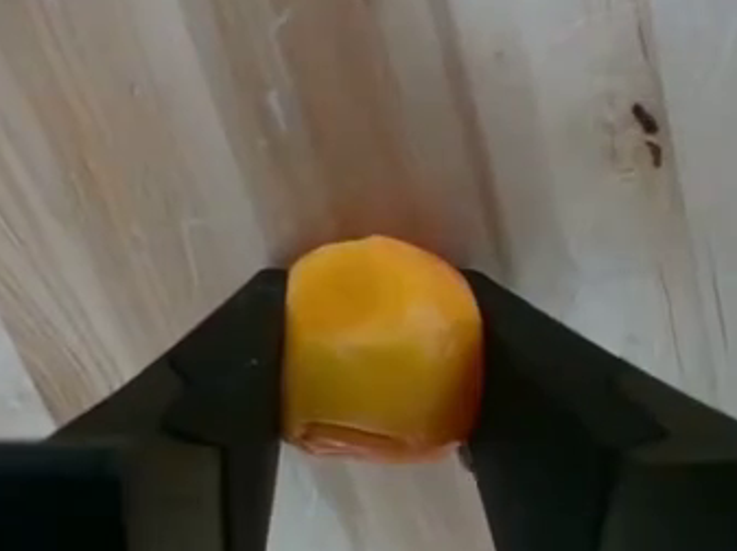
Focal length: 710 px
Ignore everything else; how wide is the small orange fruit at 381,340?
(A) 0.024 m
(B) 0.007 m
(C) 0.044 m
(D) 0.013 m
A
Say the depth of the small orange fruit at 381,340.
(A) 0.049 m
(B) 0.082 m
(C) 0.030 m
B
